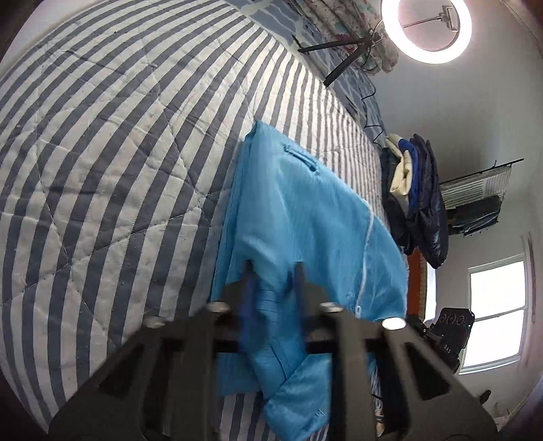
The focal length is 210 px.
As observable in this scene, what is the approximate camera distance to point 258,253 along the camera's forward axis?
0.445ft

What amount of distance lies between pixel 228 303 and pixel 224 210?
0.091 meters

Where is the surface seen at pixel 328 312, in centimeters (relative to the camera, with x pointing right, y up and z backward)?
(2.3, -4.0, -7.8)

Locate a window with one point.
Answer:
(495, 311)

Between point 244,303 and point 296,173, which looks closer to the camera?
point 244,303

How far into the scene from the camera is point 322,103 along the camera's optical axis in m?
0.359

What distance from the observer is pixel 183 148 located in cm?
14.5

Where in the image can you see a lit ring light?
(427, 57)

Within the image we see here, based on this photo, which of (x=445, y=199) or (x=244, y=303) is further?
(x=445, y=199)

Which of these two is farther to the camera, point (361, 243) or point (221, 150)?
point (361, 243)

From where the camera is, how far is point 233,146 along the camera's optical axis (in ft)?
0.594

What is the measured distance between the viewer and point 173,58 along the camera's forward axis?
145mm

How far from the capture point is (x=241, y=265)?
5.27 inches

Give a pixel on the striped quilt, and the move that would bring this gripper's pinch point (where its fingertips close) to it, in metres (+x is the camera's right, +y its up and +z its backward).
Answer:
(101, 135), offset (-0.114, 0.089, 0.032)

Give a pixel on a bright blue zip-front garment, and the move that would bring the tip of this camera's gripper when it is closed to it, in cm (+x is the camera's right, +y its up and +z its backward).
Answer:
[305, 221], offset (2.9, 3.0, -5.1)

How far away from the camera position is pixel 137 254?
108 millimetres

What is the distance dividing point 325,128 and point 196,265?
0.309m

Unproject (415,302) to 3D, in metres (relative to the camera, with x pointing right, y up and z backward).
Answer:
(1.218, -0.740, -1.372)

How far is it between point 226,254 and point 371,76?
166.8 centimetres

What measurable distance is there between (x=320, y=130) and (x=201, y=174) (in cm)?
23.7

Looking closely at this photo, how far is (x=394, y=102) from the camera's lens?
1.322 meters
